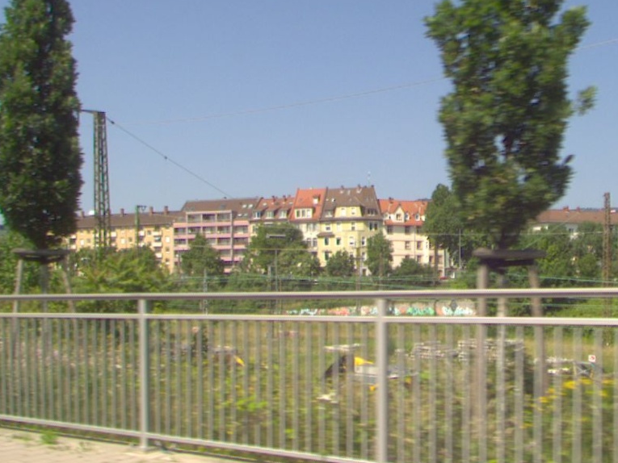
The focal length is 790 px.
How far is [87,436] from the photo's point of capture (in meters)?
7.68

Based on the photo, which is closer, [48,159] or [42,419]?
[42,419]

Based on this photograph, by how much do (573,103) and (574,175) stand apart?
25.8 inches

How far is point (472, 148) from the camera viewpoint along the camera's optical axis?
6.97 m

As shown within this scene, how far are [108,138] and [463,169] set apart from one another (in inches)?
1429

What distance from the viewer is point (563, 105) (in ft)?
22.7

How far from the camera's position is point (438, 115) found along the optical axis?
6927 mm

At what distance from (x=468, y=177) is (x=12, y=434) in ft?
16.3

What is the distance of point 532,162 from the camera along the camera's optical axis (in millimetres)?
6958

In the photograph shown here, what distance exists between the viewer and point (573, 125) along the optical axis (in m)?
6.88

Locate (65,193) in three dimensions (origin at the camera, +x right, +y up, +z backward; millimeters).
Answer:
(-3313, 491, -11400)

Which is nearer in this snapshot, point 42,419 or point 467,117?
point 467,117

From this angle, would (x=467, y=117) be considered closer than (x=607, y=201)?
Yes

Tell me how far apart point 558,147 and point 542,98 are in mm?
442

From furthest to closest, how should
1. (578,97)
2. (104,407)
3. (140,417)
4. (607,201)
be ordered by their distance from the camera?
(607,201) → (104,407) → (140,417) → (578,97)

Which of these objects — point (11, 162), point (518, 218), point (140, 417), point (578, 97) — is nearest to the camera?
point (578, 97)

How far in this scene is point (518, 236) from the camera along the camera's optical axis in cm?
716

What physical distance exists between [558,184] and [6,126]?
24.3ft

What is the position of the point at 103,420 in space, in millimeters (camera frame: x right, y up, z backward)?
(-2024, -1831, -8085)

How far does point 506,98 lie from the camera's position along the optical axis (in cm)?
683

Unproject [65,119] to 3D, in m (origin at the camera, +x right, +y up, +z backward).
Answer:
(-3.37, 1.49, -11.70)

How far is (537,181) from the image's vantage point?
6.89 meters

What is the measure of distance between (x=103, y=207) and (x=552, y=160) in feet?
119
